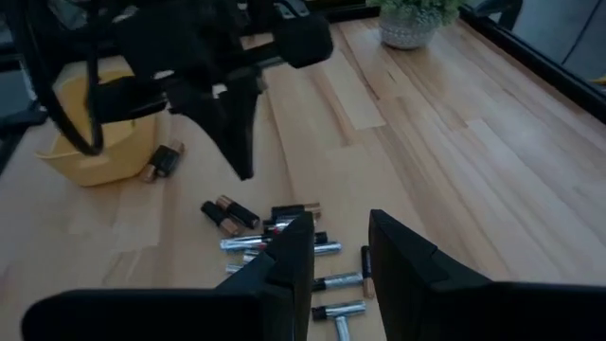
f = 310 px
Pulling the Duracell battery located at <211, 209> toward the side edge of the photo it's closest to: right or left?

Left.

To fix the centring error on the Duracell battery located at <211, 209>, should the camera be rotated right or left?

Left.

